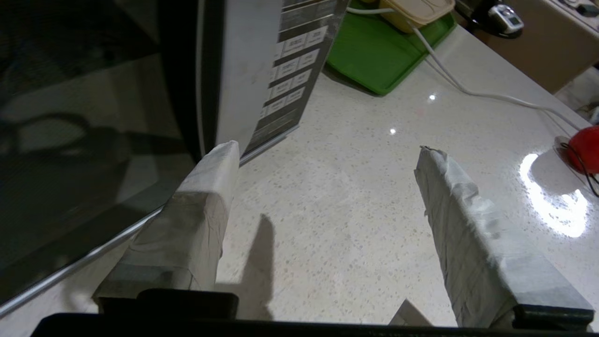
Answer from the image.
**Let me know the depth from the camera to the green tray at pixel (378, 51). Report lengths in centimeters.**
47.9

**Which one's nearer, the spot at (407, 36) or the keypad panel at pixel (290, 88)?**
keypad panel at pixel (290, 88)

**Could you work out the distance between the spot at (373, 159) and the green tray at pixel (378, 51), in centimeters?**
20.9

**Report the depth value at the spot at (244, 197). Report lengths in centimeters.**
30.3

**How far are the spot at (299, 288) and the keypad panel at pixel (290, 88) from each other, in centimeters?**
17.3

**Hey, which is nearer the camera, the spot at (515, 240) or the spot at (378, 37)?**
spot at (515, 240)

